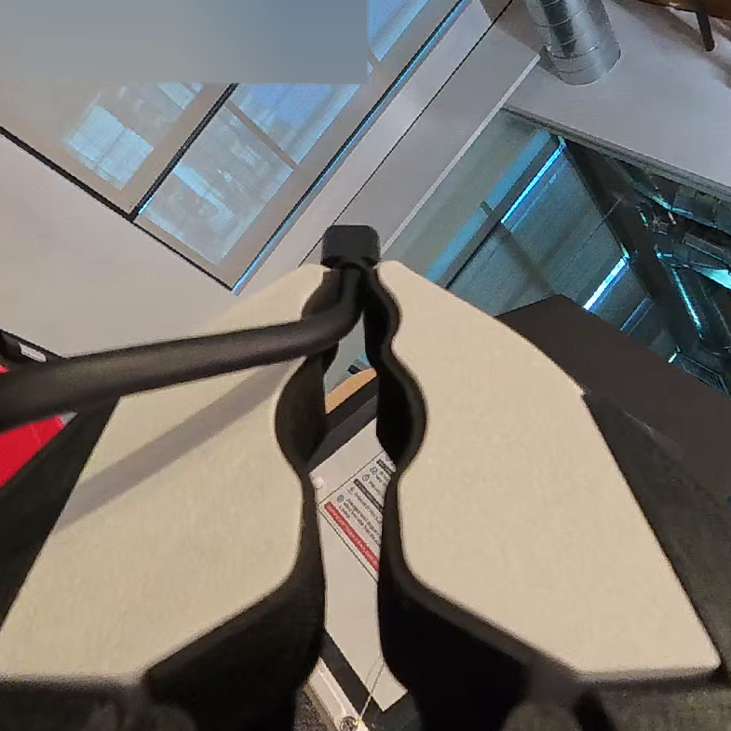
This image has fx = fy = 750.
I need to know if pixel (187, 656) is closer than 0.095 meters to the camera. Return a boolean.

True

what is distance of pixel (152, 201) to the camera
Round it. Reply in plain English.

Looking through the camera, pixel (152, 201) is about 3.4 meters away.

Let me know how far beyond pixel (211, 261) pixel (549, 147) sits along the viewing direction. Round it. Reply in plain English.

Measured from the camera, pixel (549, 147) sits behind pixel (211, 261) by 1.1 meters.

